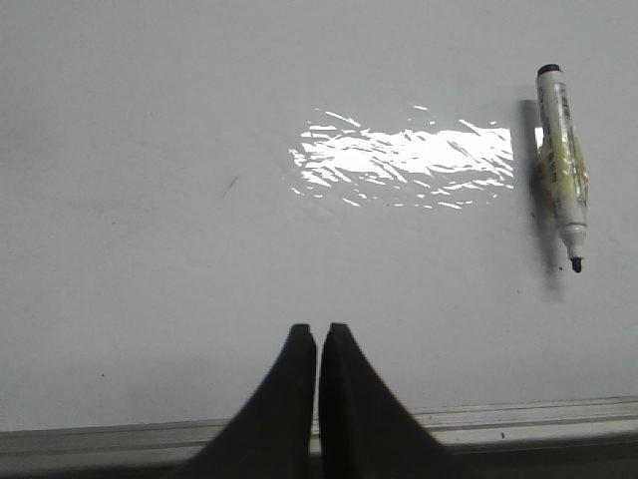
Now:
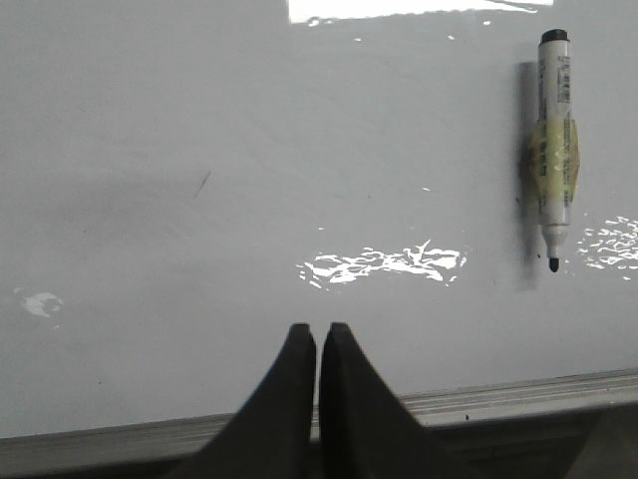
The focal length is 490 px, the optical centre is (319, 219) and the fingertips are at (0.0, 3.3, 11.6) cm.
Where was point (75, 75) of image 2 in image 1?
[124, 92]
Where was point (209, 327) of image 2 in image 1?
[223, 323]
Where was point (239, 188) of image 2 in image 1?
[263, 191]
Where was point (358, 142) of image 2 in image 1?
[375, 158]
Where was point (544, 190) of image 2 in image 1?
[557, 194]
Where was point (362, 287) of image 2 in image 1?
[382, 292]
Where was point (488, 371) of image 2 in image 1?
[522, 386]
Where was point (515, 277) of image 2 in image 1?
[540, 288]
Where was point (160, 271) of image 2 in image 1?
[181, 264]
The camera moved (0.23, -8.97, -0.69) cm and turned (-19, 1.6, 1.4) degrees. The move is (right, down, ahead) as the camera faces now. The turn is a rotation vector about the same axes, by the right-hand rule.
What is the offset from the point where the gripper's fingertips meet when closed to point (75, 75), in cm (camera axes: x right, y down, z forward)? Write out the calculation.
Match in image 1: (124, 92)
Lens distortion: small
Without the rotation = (124, 92) rotated by (19, -1.6, -1.4) degrees = (69, -103)
Parallax in y = -103 - 75 = -178 px
Pixels from centre = -103 - 219 = -322 px
Depth = (focal length * move down - pixels from centre * move ahead) / parallax = (490 * (-8.97) - (-322) * (-0.69)) / (-178) = (-4395.3 - 222.18) / (-178) = -4617.48 / (-178) = 25.9 cm
Right of the camera: about -12.8 cm
Down from the camera: about -7.6 cm
From the fingertips = (right, down, depth) - fingertips = (-12.8, -7.6, 25.9) - (0.0, 3.3, 11.6) = (-12.8, -10.9, 14.3) cm
If I closed now, would that point be between the fingertips? no
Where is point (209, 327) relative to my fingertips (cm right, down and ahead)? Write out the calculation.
Match in image 1: (223, 323)
Lens distortion: small
Without the rotation = (223, 323) rotated by (19, -1.6, -1.4) degrees = (211, 161)
Parallax in y = 161 - 327 = -166 px
Pixels from centre = 161 - 219 = -58 px
Depth = (focal length * move down - pixels from centre * move ahead) / parallax = (490 * (-8.97) - (-58) * (-0.69)) / (-166) = (-4395.3 - 40.02) / (-166) = -4435.32 / (-166) = 26.7 cm
Right of the camera = (x - centre x) * depth / focal length = (209 - 319) * 26.7 / 490 = -6.0 cm
Down from the camera = (y - centre y) * depth / focal length = (327 - 219) * 26.7 / 490 = 5.9 cm
From the fingertips = (right, down, depth) - fingertips = (-6.0, 5.9, 26.7) - (0.0, 3.3, 11.6) = (-6.0, 2.6, 15.1) cm
If I closed now, would that point be between the fingertips? no
